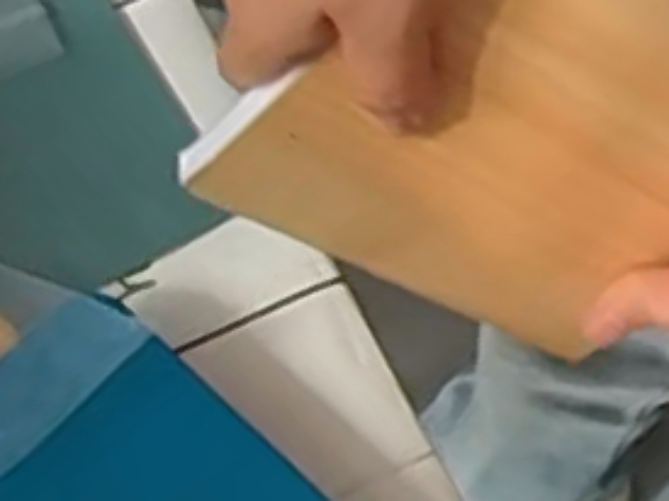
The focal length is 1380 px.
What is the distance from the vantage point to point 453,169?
14.80 inches

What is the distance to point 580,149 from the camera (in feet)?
1.229

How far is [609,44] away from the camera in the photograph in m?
0.345

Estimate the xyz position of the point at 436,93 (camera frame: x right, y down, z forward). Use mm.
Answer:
(25, -39, 341)

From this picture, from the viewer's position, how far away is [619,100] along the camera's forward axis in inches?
14.19

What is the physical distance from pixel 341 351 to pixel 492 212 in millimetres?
58

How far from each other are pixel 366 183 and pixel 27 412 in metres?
0.108

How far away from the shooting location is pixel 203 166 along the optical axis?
369 millimetres

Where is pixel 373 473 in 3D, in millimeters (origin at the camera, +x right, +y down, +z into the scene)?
(10, 58, 368)

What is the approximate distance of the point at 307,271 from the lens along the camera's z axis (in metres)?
0.395

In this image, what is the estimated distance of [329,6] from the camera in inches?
12.02

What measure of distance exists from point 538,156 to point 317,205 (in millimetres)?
62

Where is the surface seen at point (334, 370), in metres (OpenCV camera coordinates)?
(0.000, 0.033, 0.384)

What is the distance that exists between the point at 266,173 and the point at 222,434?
0.069 meters

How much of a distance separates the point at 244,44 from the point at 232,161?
4.3 cm

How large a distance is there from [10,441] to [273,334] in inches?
3.34

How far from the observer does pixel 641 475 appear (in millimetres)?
1078

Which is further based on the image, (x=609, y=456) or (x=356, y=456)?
(x=609, y=456)

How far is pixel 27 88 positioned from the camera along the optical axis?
0.424 m
